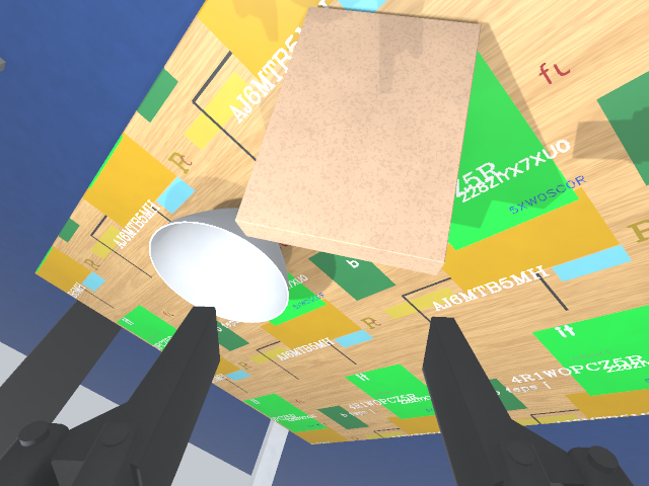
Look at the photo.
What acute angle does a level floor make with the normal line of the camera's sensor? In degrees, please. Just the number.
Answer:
43
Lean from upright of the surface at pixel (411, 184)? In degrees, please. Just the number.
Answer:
26
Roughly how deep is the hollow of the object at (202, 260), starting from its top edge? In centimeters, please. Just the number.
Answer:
8.9
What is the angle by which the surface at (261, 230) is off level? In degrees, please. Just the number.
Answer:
25
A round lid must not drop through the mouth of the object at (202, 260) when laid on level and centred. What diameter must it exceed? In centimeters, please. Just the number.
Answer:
17.3
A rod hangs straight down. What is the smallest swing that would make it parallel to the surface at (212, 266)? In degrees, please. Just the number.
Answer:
32
